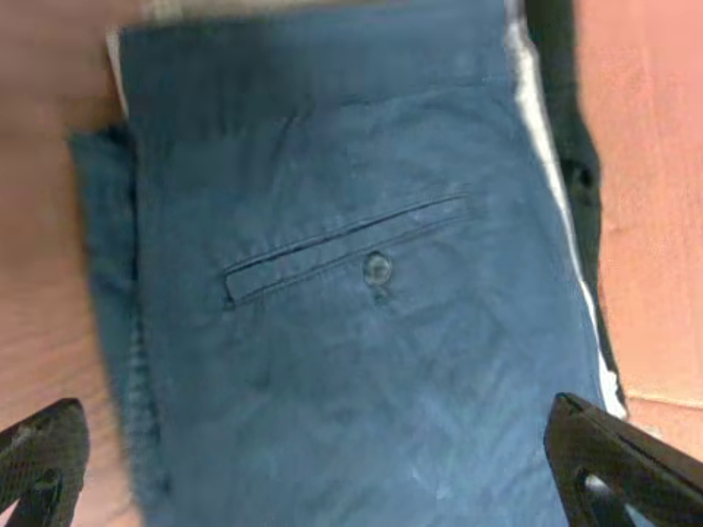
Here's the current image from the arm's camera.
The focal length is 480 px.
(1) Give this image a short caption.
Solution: Folded trousers seen between gripper fingers
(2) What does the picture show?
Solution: A folded garment with a buttoned slit pocket lies on top of other folded fabric, with dark gripper tips at the lower corners.
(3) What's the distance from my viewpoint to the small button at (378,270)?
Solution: roughly 0.229m
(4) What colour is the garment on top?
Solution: It is dark blue.
